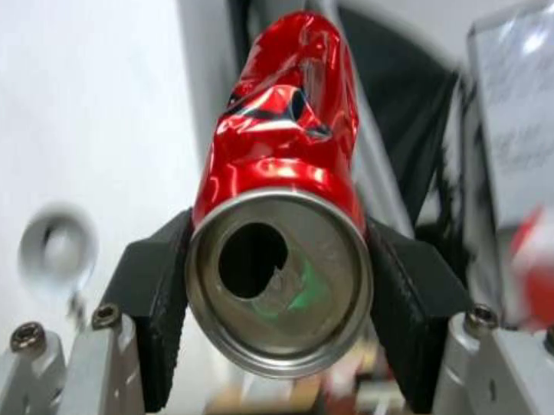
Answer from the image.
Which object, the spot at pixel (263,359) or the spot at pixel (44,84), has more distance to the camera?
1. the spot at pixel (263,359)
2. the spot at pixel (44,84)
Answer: 2
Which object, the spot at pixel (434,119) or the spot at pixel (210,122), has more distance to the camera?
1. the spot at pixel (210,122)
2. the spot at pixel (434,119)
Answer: 2
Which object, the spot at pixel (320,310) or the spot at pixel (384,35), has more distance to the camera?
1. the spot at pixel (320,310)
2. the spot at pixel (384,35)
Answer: 2
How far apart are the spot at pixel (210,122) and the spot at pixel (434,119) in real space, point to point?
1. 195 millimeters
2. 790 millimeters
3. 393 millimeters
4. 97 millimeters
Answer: 2
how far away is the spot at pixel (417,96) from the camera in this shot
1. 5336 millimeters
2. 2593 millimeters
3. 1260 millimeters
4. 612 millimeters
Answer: 3
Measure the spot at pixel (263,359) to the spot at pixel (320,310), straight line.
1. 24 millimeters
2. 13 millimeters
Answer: 1
